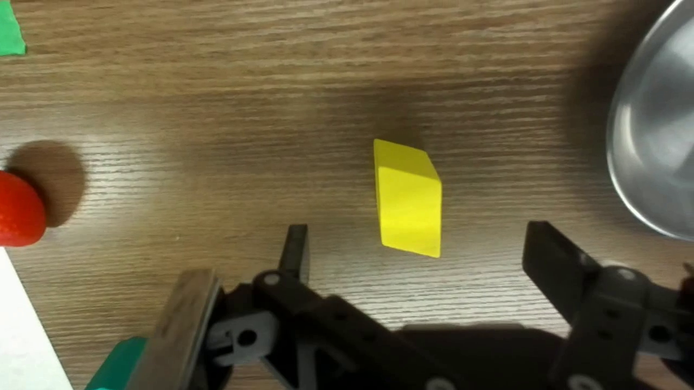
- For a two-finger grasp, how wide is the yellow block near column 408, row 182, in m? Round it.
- 0.03 m
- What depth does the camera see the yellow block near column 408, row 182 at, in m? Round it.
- 0.17 m or so.
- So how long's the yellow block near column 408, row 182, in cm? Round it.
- About 5 cm.
